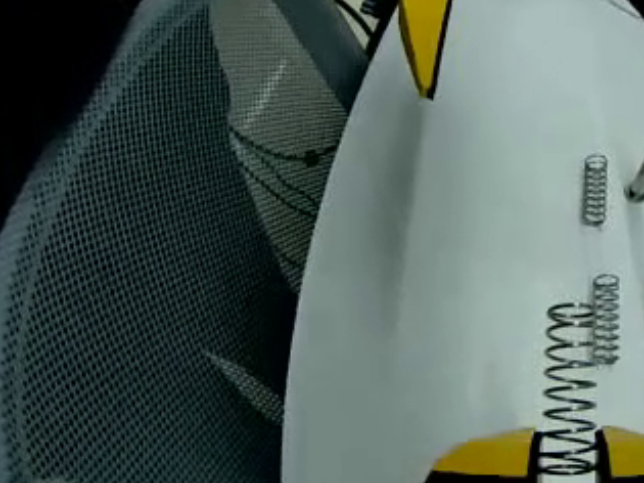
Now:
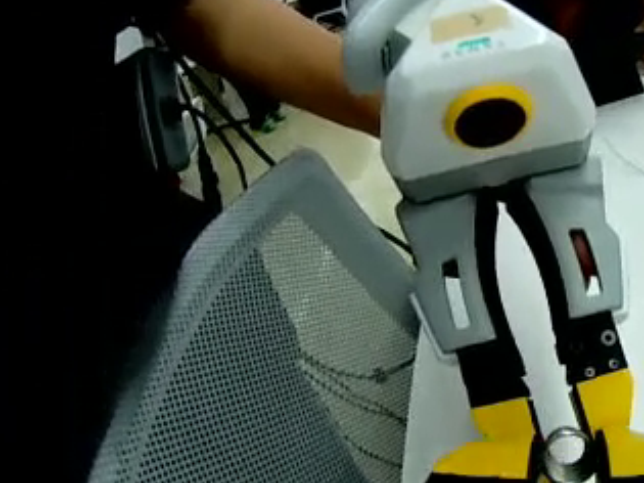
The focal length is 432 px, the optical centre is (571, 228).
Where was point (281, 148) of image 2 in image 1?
out of view
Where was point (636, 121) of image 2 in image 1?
out of view
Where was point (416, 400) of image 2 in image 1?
[339, 162]
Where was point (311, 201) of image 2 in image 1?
out of view
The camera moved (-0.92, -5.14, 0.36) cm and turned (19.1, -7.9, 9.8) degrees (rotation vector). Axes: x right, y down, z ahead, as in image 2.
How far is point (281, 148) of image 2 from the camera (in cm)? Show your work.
Match in image 1: out of view, so can't triangulate
Depth by eye: about 244.4 cm
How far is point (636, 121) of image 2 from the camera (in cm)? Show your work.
Match in image 1: out of view, so can't triangulate
Depth by eye: about 63.8 cm
